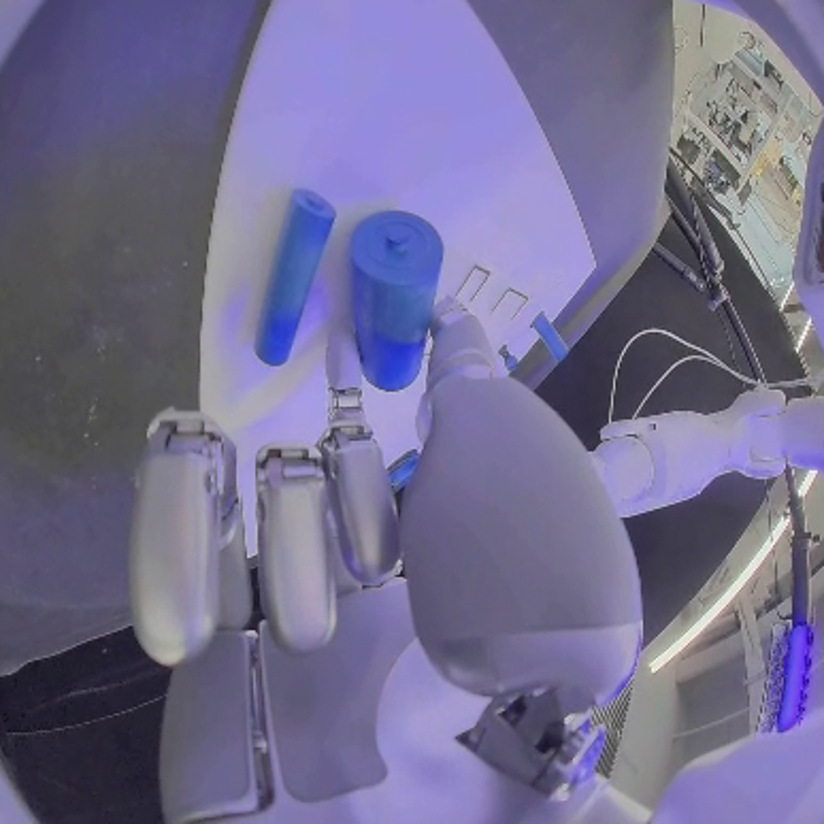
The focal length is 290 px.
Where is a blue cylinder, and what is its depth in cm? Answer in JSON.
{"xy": [309, 218], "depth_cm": 7.0}
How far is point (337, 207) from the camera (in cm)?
8.7
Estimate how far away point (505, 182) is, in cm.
12.1
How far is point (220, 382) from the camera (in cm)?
10.7
